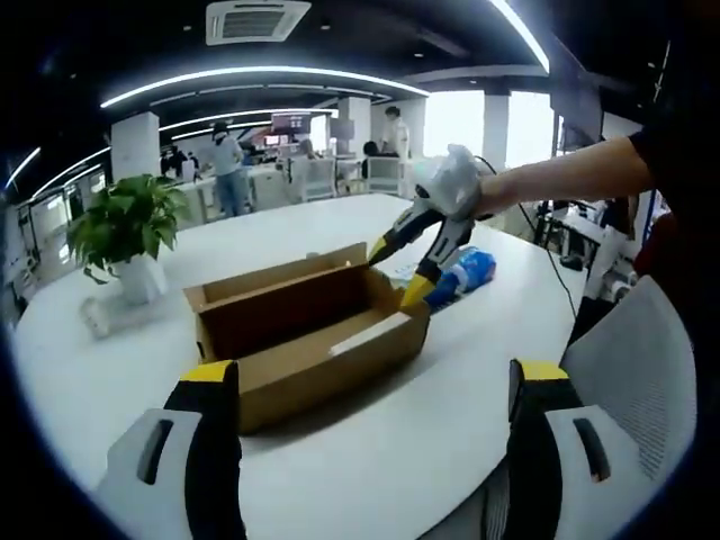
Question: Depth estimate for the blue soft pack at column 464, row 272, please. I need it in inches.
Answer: 18.5 in

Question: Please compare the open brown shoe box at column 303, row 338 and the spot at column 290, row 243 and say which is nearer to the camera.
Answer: the open brown shoe box at column 303, row 338

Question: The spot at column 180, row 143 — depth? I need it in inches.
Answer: 174.2 in

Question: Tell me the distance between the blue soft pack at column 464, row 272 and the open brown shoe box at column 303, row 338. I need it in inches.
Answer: 13.3 in

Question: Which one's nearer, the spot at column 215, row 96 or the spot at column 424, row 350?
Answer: the spot at column 424, row 350

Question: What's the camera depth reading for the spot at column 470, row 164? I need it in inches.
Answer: 9.3 in

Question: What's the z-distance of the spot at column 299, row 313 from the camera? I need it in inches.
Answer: 14.2 in

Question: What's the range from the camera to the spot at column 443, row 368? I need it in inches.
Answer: 12.3 in

